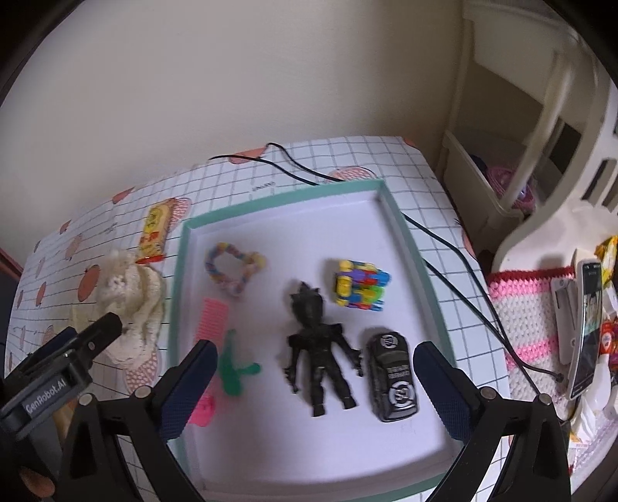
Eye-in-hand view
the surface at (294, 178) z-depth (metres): 0.30
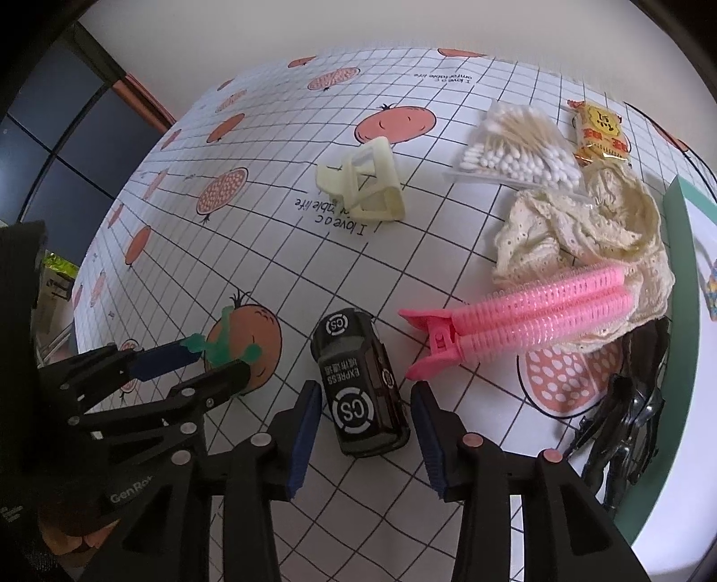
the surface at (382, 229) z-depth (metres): 0.16
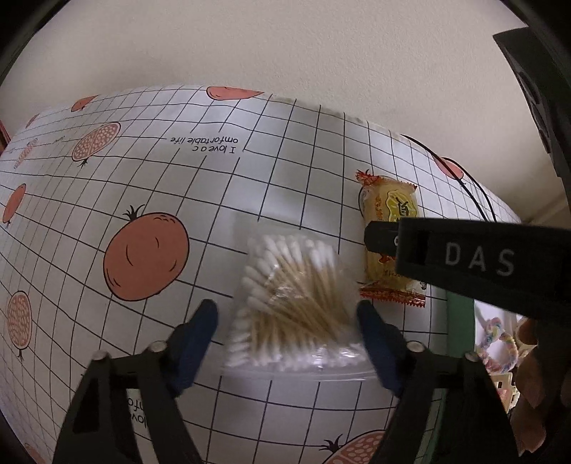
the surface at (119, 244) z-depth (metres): 0.13
